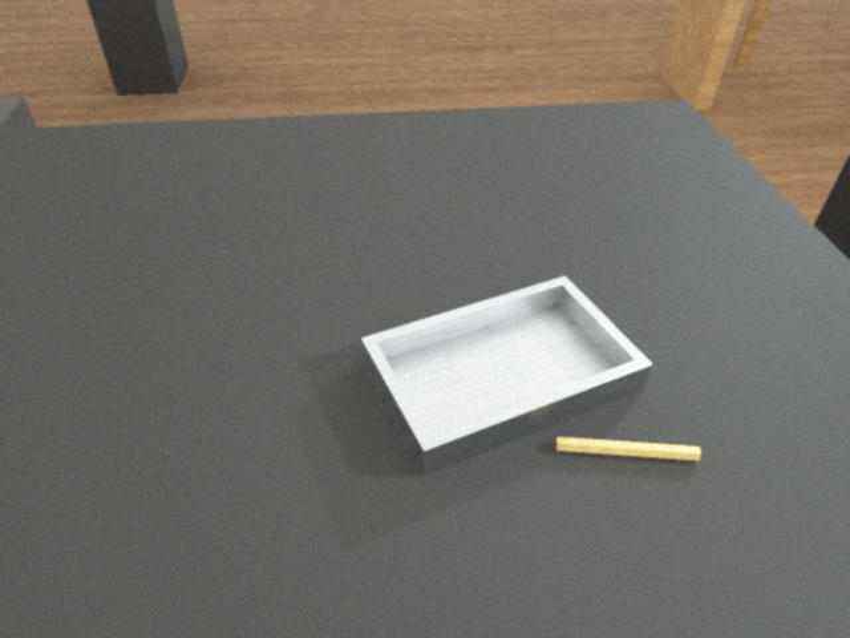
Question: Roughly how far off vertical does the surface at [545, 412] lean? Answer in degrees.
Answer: 1

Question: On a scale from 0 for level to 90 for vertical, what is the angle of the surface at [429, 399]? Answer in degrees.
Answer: 0

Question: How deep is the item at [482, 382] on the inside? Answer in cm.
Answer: 1.5

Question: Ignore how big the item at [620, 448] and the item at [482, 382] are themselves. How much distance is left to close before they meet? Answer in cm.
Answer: 1.0

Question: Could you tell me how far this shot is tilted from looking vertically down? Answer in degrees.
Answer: 48

